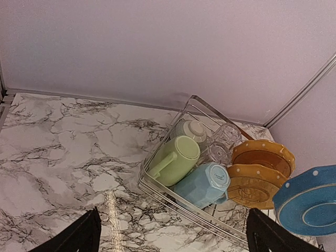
[request] What's the horizontal offset of the rack @ (173, 202) from the tool tip in this view in cm? Reply in plain English.
[reply] Measured sideways from the fingers, the position of the rack @ (173, 202) is 0.3 cm to the right.
[request] Please check if the fingers are aligned to the pale green cup @ (178, 159) within 4.7 cm.
[reply] No
[request] find the forward offset of the rack @ (173, 202) from the fingertips along the tool axis
[cm] Reply in plain English.
[reply] Counting only the direction the gripper points, the rack @ (173, 202) is ahead of the jaw tips by 20.6 cm.
[request] Would you say the pale green bowl @ (191, 128) is left or right of the gripper? Reply in plain English.
[reply] In this image, the pale green bowl @ (191, 128) sits on the gripper's right.
[request] What distance along the pointing axis separates the jaws from the pale green bowl @ (191, 128) in cm? Reply in plain English.
[reply] Looking down the gripper's axis, the fingertips are behind the pale green bowl @ (191, 128) by 35.1 cm.
[request] Fingertips to the light blue mug @ (204, 185), what's the distance in cm? Reply in plain English.
[reply] From the end effector fingertips to the light blue mug @ (204, 185) it is 22.5 cm.
[request] How far ahead, along the approach direction, is the pale green cup @ (178, 159) from the gripper fingers in cm? Reply in plain English.
[reply] Looking down the gripper's axis, the fingertips are behind the pale green cup @ (178, 159) by 20.8 cm.
